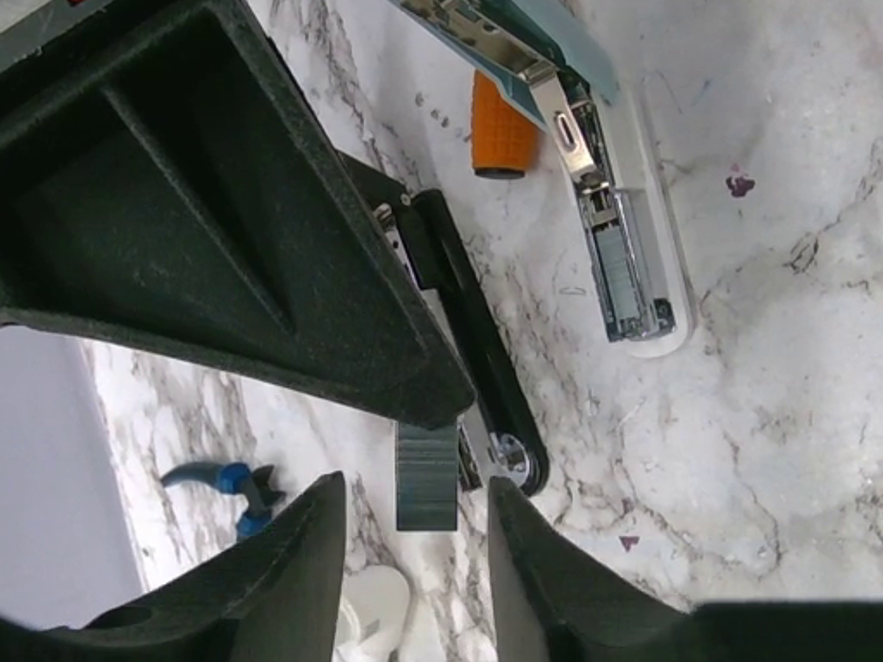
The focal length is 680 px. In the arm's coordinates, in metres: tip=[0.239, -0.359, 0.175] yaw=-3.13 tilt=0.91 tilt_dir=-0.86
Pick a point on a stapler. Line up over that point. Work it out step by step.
Stapler: at (513, 28)
Spot straight below the gripper: (685, 385)
Offset right in the image ≈ -0.033 m
Offset up in the image ≈ 0.118 m
Image right, in the arm's axes = (cos(yaw), sin(yaw)) = (cos(-3.13), sin(-3.13)) = (-1.000, -0.012)
Image up, in the arm's axes = (-sin(yaw), cos(yaw)) = (0.012, -1.000)
Move = offset right · image right + offset up · image up = -0.033 · (-1.000, -0.012) + 0.118 · (0.012, -1.000) = (0.034, -0.118) m
Target = tip + move = (0.239, -0.359) + (0.034, -0.118) = (0.273, -0.477) m
Length of the move = √(0.034² + (-0.118)²) = 0.123 m
Lined up before moving (within 0.02 m)? 0.123 ≥ 0.02, so no
